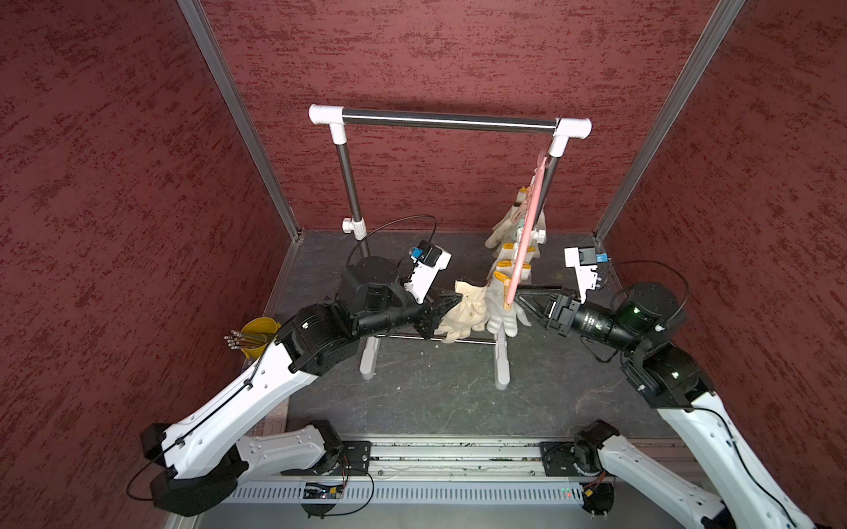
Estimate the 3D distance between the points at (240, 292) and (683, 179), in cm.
128.1
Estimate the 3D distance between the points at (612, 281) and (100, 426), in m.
1.360
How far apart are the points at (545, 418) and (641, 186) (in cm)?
78.7
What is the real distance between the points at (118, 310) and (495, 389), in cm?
82.3
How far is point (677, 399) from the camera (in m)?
0.423
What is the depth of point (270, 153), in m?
1.006
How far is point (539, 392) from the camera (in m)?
0.862
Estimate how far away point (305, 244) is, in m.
1.205
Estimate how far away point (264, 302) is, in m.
1.059
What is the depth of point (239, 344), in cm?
75.4
